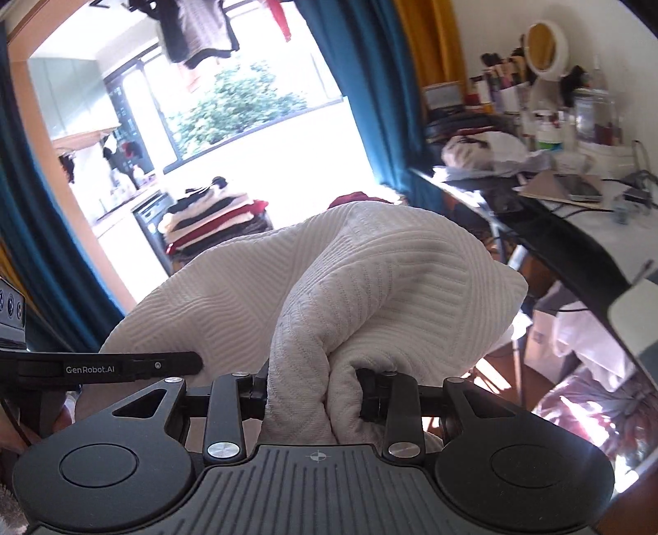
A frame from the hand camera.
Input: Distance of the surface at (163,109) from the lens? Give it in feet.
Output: about 7.9 feet
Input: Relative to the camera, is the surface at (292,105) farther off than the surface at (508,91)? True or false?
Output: true
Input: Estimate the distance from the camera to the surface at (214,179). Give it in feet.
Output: about 4.6 feet
